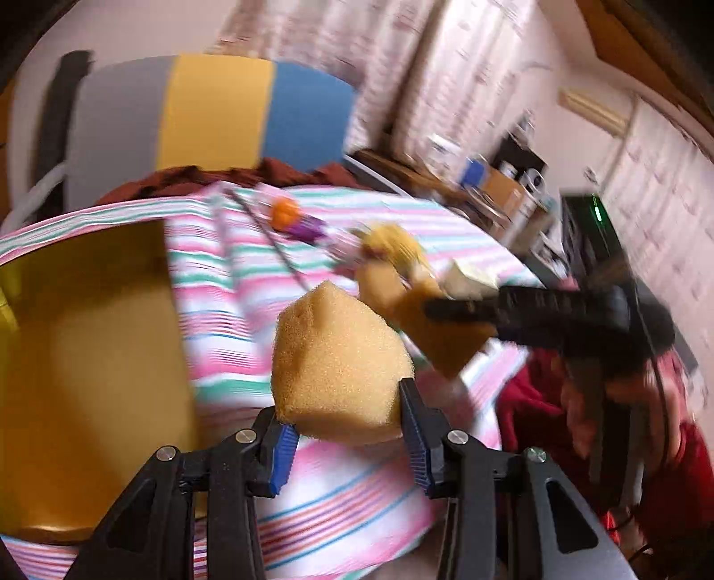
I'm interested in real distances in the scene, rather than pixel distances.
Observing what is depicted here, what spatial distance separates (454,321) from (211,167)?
942mm

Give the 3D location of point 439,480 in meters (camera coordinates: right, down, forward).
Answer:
(0.025, 0.046, 0.062)

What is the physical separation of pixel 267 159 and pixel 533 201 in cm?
233.0

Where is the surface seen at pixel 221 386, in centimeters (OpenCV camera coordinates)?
(-9.5, 5.5, 18.1)

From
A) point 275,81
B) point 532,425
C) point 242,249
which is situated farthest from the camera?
point 275,81

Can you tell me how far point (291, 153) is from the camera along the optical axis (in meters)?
0.90

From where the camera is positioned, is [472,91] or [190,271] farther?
[472,91]

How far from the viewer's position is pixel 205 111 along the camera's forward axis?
0.63 meters

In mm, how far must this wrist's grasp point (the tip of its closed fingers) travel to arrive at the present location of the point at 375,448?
87

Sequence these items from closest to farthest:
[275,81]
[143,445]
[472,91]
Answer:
[143,445]
[275,81]
[472,91]

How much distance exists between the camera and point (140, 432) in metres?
0.13

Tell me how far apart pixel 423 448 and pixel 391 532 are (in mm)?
128

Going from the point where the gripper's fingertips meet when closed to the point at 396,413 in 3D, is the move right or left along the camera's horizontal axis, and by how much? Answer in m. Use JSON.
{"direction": "right", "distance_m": 0.018}

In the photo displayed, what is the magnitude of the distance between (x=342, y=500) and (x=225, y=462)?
122mm

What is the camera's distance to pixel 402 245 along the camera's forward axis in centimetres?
32.3

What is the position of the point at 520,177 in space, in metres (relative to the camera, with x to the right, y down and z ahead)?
(1.596, -1.265, 1.994)

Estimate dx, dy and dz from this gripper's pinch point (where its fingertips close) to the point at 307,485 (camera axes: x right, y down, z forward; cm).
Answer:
(-2.8, 7.8, 2.0)

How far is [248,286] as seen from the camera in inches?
10.71

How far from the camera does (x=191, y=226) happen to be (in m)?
0.32

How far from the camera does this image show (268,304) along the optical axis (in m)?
0.26

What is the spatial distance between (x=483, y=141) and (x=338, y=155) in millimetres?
1263

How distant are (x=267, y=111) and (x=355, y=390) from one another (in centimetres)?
102.9

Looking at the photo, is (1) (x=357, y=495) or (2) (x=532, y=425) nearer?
(1) (x=357, y=495)

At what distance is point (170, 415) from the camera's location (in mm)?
150

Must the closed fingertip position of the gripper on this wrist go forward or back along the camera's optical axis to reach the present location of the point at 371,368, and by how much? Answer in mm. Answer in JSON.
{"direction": "back", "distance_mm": 27}

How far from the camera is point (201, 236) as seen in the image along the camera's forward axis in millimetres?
317

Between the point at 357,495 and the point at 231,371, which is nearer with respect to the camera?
the point at 357,495
